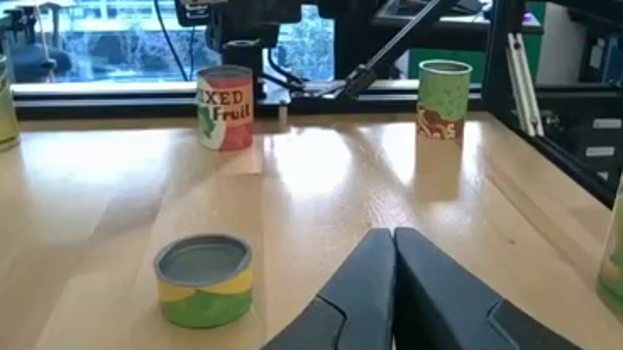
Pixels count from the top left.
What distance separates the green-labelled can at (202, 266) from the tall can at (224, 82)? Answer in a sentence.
I'd say 11.1 in.
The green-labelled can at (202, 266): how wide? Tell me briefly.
Approximately 2.3 in.
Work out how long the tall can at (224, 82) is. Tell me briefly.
3.7 in, roughly.
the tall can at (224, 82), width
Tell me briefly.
About 2.4 in across.
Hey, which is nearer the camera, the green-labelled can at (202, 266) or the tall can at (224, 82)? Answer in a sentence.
The green-labelled can is in front.
